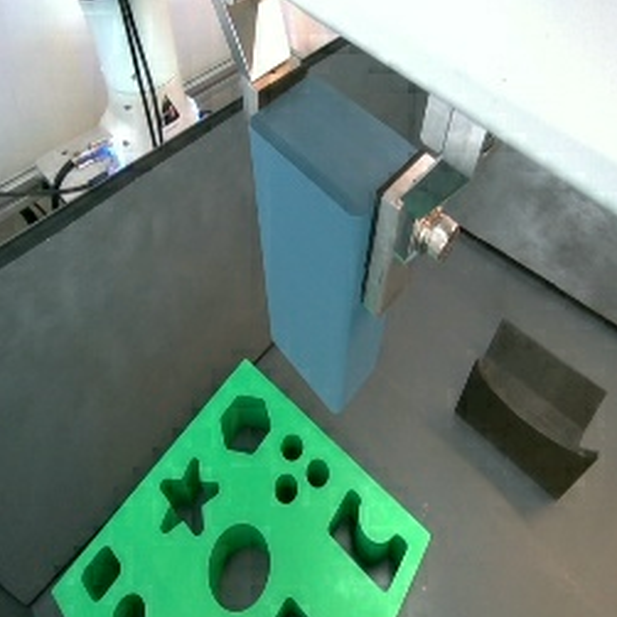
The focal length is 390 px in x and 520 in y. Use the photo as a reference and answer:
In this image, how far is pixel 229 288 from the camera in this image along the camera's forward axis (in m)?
0.467

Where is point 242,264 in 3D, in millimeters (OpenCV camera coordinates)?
(-82, -41, 476)

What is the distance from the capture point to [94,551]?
327mm

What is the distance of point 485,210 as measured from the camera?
591 millimetres

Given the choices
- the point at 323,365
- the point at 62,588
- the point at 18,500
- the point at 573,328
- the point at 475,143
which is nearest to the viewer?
the point at 475,143

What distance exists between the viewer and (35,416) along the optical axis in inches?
13.93

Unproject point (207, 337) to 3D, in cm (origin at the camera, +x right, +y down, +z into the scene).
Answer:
(-11.9, 2.6, 45.1)

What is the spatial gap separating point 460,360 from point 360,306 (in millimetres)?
393

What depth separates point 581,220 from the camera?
1.744ft

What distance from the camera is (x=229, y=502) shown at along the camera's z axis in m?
0.349

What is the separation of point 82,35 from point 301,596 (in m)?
0.805

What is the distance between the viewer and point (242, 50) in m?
0.126

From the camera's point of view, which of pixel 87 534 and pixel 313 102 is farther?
pixel 87 534

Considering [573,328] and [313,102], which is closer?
[313,102]

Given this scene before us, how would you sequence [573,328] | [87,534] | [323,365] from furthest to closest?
[573,328]
[87,534]
[323,365]

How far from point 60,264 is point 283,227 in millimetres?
323

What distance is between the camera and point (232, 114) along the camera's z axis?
47.8 centimetres

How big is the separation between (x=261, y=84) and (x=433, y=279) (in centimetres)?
47.3

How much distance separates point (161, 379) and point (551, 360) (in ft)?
1.466

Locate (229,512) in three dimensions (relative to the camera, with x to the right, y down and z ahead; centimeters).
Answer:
(-7.1, 13.8, 34.4)

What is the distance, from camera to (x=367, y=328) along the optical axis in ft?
0.524

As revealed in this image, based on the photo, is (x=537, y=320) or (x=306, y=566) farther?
(x=537, y=320)

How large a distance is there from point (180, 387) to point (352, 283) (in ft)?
1.150
